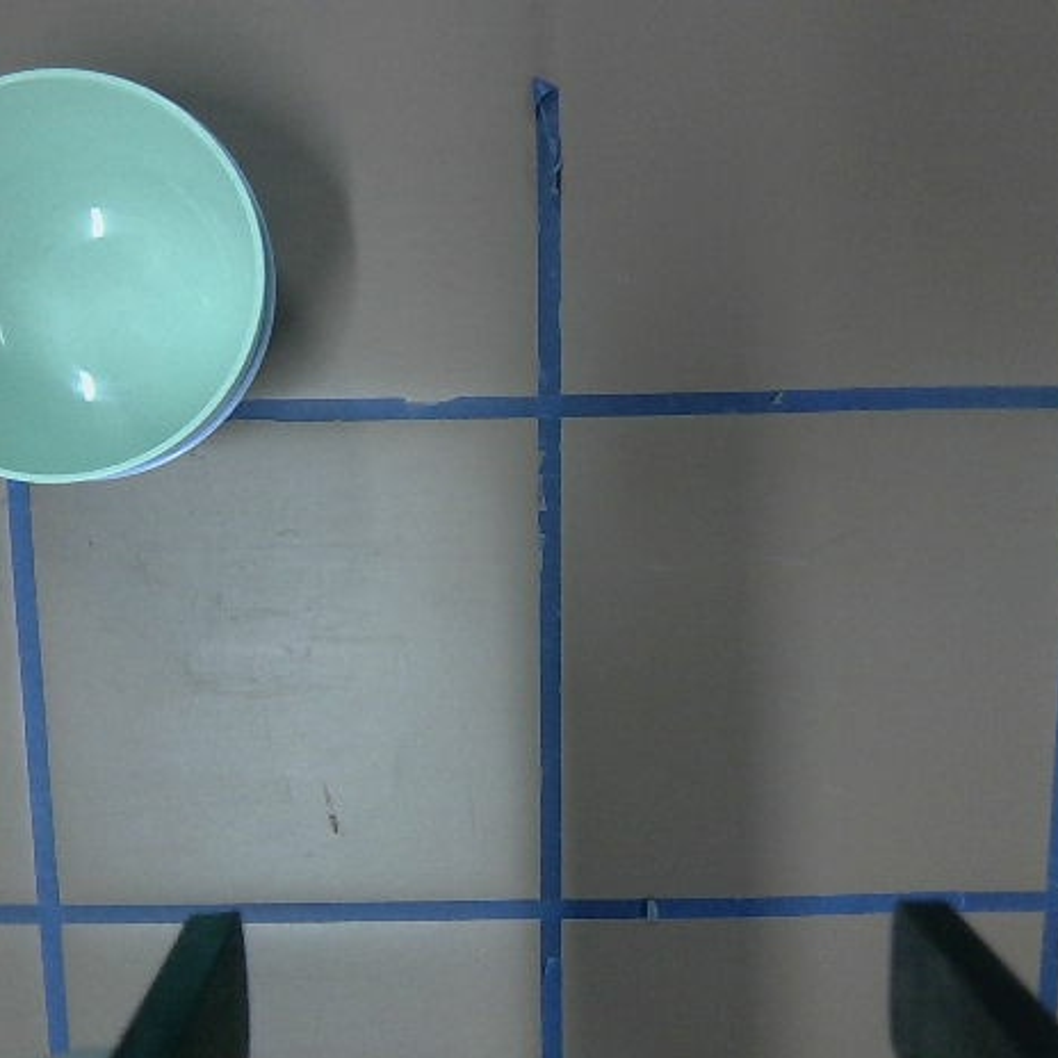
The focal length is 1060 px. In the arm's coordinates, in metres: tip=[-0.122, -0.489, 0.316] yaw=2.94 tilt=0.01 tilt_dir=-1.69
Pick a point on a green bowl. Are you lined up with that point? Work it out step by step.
Green bowl: at (64, 263)
Where the gripper would land: (511, 605)
Error right in the picture ≈ -0.186 m
Error up in the picture ≈ 0.153 m
Picture right, in the arm's axes = (cos(yaw), sin(yaw)) = (cos(2.94), sin(2.94)) = (-0.980, 0.200)
Picture up, in the arm's axes = (-sin(yaw), cos(yaw)) = (-0.200, -0.980)
Move = error right × picture right + error up × picture up = -0.186 × (-0.980, 0.200) + 0.153 × (-0.200, -0.980) = (0.152, -0.187) m
Target = tip + move = (-0.122, -0.489) + (0.152, -0.187) = (0.030, -0.676) m
Length of the move = √(0.152² + (-0.187)²) = 0.241 m
Lined up (within 0.02 m)? 0.241 ≥ 0.02, so no
